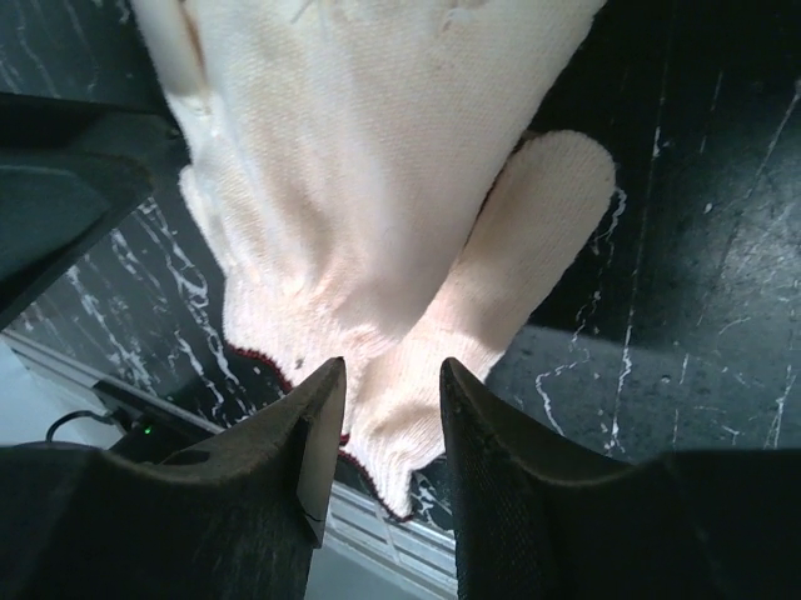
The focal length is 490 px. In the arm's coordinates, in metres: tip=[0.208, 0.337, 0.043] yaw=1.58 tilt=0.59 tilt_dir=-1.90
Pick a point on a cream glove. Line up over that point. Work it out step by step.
Cream glove: pixel (548, 199)
Going straight down, the gripper lands at: (429, 329)
Error right in the picture ~ 0.030 m
Error up in the picture ~ 0.055 m
Picture right, in the arm's axes = (cos(yaw), sin(yaw)) = (cos(1.58), sin(1.58)) = (-0.009, 1.000)
Picture up, in the arm's axes = (-sin(yaw), cos(yaw)) = (-1.000, -0.009)
Move = error right * picture right + error up * picture up = 0.030 * (-0.009, 1.000) + 0.055 * (-1.000, -0.009) = (-0.055, 0.030) m
New position = tip + move = (0.208, 0.337) + (-0.055, 0.030) = (0.153, 0.367) m
Length of the move = sqrt((-0.055)**2 + 0.030**2) = 0.063 m
Already lined up (within 0.02 m)? 0.063 >= 0.02, so no
